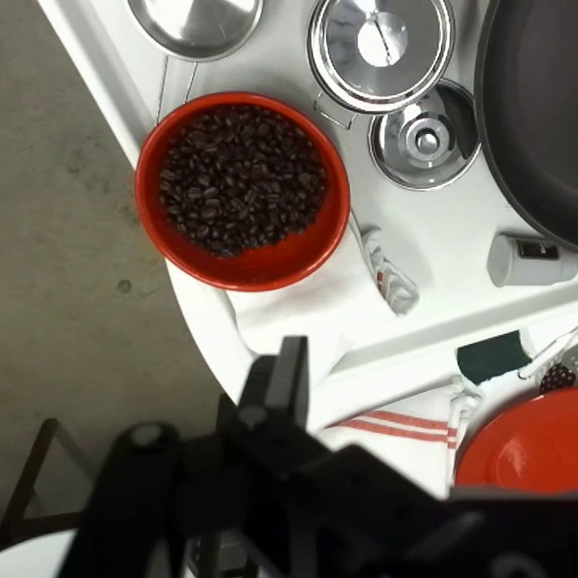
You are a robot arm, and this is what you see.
Input: Which is nearer in depth, the grey cylinder at <531, 261> or the red plate at <563, 442>?
A) the grey cylinder B) the red plate
Output: A
Input: What distance separates the green sponge at <491, 357> from the camera?
A) 94.0 cm B) 57.2 cm
Output: B
Input: What's the camera's distance to the red-striped towel at <399, 426>?
A) 259.9 cm B) 126.4 cm C) 61.4 cm D) 534.6 cm
Output: C
Input: Estimate the actual length of the green sponge at <491, 357>.
A) 4.2 cm B) 6.4 cm
Output: B
Input: how far is it the green sponge at <491, 357> to the red-striped towel at <399, 426>
A) 8.4 cm B) 5.8 cm C) 12.3 cm
Output: C
